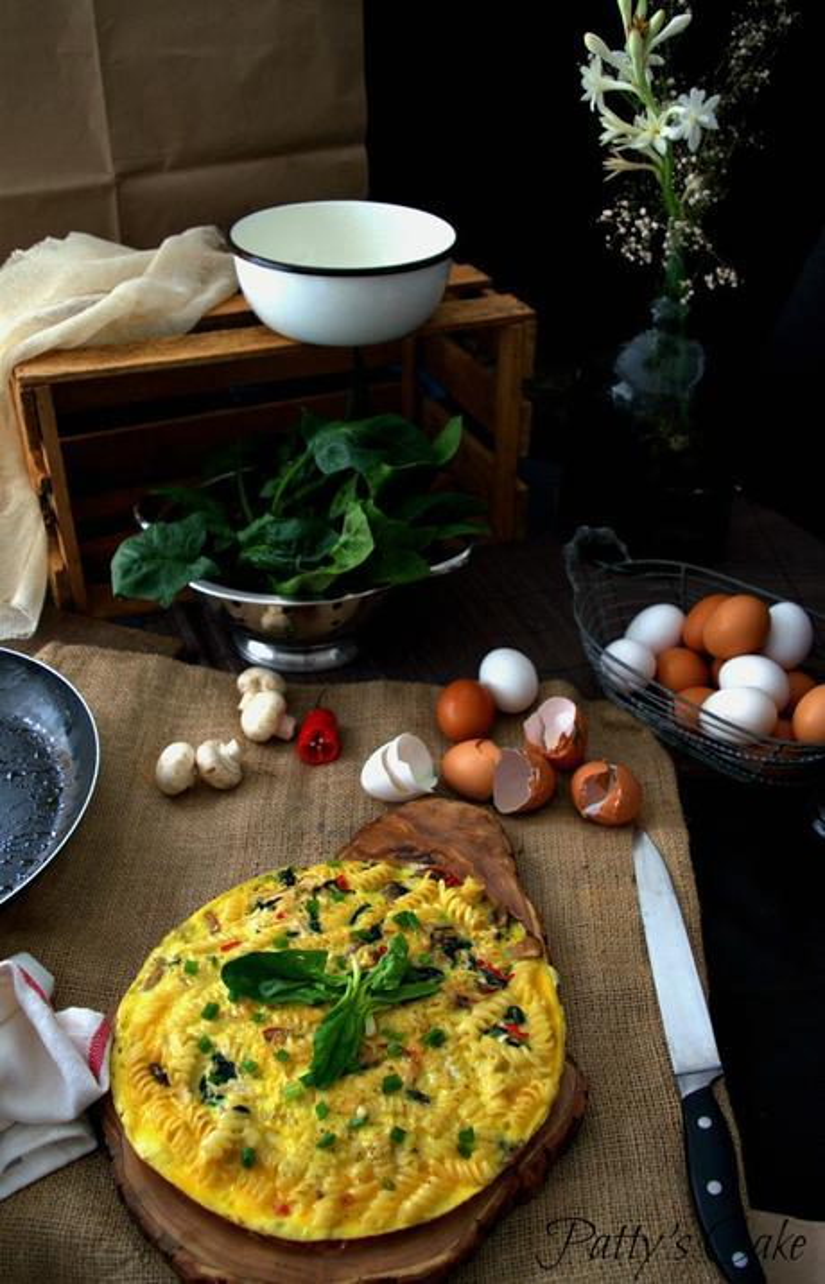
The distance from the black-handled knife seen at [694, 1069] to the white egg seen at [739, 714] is 0.9ft.
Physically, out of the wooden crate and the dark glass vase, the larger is the wooden crate.
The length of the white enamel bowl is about 0.5ft.
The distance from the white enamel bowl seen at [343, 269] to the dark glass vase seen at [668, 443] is 1.0ft.
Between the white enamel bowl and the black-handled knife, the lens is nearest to the black-handled knife.
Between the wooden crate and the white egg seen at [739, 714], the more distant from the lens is the wooden crate.
